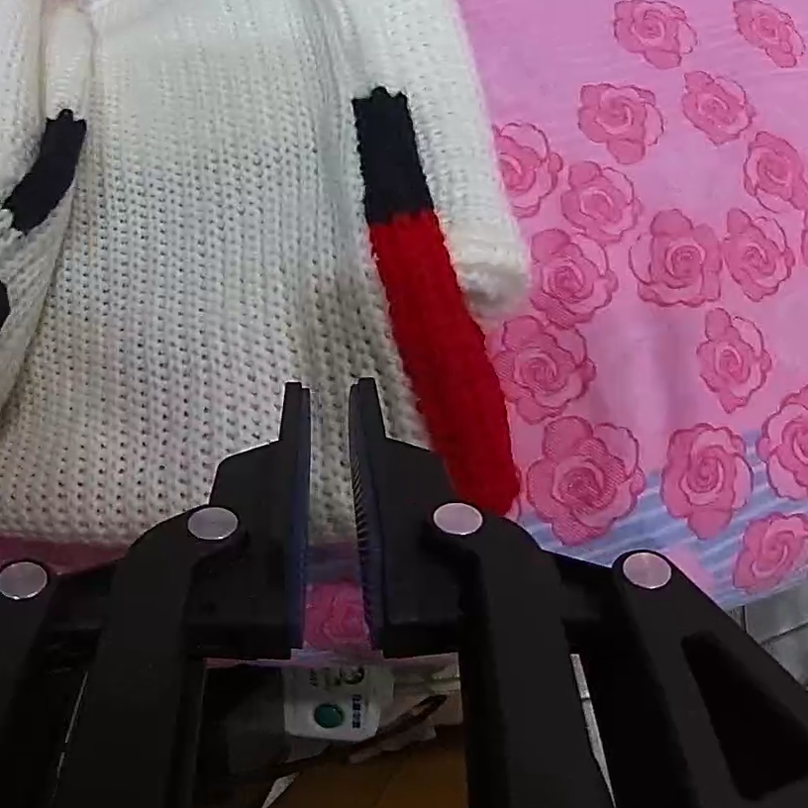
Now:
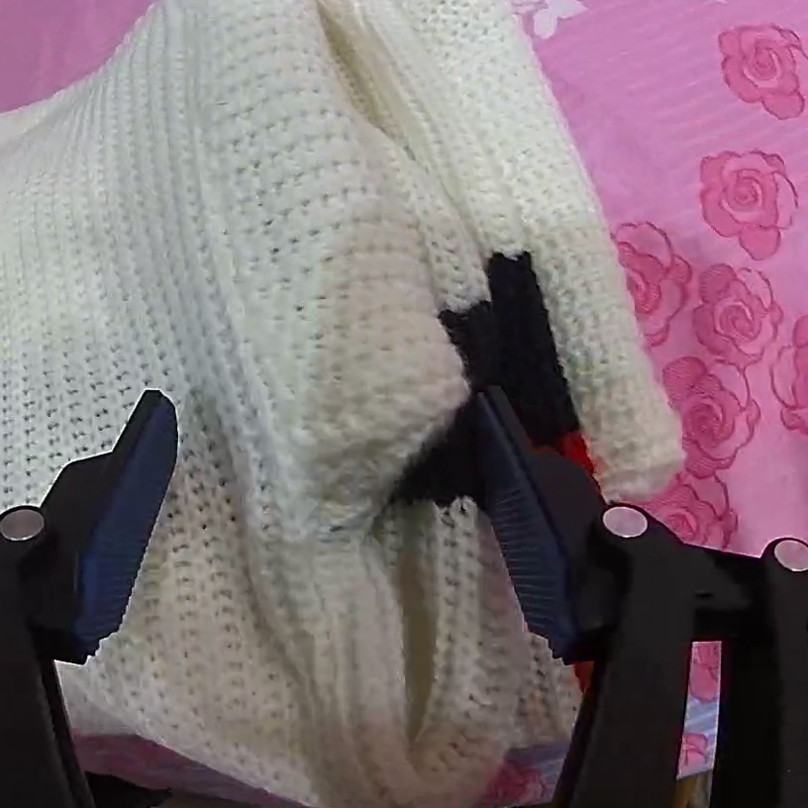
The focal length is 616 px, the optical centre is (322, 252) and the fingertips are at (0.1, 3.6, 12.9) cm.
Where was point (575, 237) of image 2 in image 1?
[453, 101]
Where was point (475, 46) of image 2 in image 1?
out of view
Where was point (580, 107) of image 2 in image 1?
[486, 37]
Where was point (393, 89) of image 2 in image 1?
out of view
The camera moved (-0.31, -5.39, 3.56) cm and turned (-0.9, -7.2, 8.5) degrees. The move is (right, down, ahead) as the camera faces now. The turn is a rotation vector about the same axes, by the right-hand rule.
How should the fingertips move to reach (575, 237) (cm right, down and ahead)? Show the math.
In image 1: (453, 101)
Lens distortion: small
Corrected for the turn = (453, 101) rotated by (0.9, 7.2, -8.5) degrees = (511, 61)
Parallax in y = 61 - 237 = -176 px
Pixels from centre = 61 - 252 = -191 px
Depth = (focal length * move down - pixels from centre * move ahead) / parallax = (616 * (-5.39) - (-191) * 3.56) / (-176) = (-3320.24 - (-679.96)) / (-176) = -2640.28 / (-176) = 15.0 cm
Right of the camera ~ 6.6 cm
Down from the camera ~ -0.4 cm
From the fingertips = (right, down, depth) - fingertips = (6.6, -0.4, 15.0) - (0.1, 3.6, 12.9) = (6.5, -4.0, 2.1) cm
If I closed now, would that point be between the fingertips? no
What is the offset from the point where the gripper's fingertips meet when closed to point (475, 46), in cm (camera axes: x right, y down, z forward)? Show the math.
In image 1: out of view, so can't triangulate
Depth by eye ~ 17.9 cm
Right of the camera ~ 4.8 cm
Down from the camera ~ -6.4 cm
From the fingertips = (right, down, depth) - fingertips = (4.8, -6.4, 17.9) - (0.1, 3.6, 12.9) = (4.7, -10.0, 5.0) cm
If I closed now, would that point be between the fingertips? no
